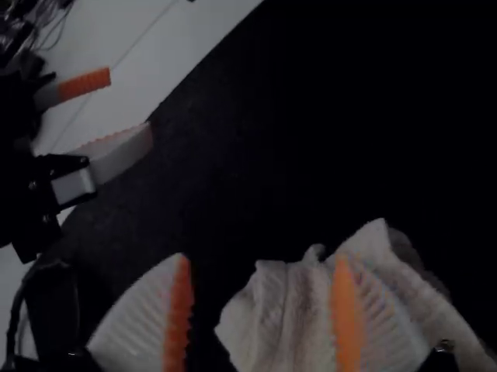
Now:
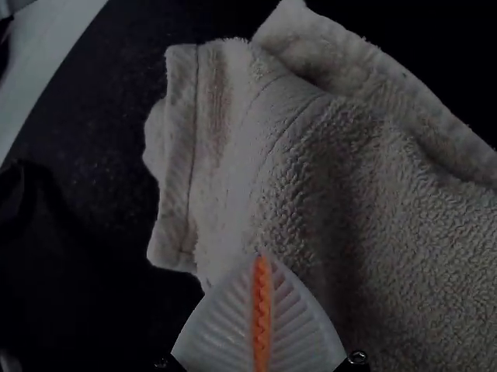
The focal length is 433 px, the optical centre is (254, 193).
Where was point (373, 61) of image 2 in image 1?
[438, 309]
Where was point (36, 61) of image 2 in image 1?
[78, 139]
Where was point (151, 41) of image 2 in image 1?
[214, 179]
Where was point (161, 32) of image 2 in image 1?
[224, 171]
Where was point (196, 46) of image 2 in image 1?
[285, 267]
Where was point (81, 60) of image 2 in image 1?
[132, 167]
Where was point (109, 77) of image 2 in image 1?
[167, 204]
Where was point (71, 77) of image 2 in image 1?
[122, 184]
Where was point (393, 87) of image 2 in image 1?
[447, 330]
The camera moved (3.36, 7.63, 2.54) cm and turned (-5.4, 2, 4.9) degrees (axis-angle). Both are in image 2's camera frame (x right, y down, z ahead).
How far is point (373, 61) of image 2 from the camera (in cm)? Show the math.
Match in image 1: (438, 309)
Lens distortion: too large to triangulate
Depth ≈ 14.6 cm
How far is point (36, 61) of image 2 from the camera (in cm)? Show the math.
Match in image 1: (78, 139)
Lens distortion: too large to triangulate
Depth ≈ 46.9 cm
